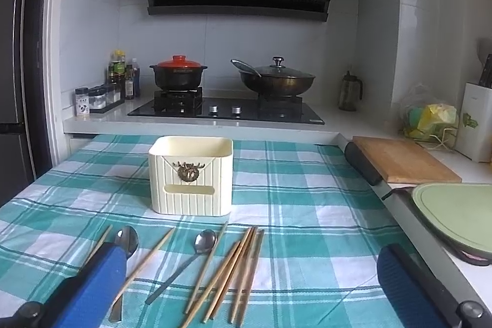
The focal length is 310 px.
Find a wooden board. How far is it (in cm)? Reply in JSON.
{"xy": [399, 161], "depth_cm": 70.9}
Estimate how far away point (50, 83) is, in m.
0.903
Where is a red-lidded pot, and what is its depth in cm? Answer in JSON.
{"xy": [179, 73], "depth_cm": 119.7}
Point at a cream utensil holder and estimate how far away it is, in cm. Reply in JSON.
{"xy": [190, 171], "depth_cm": 55.4}
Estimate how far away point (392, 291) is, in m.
0.096
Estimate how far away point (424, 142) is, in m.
0.936
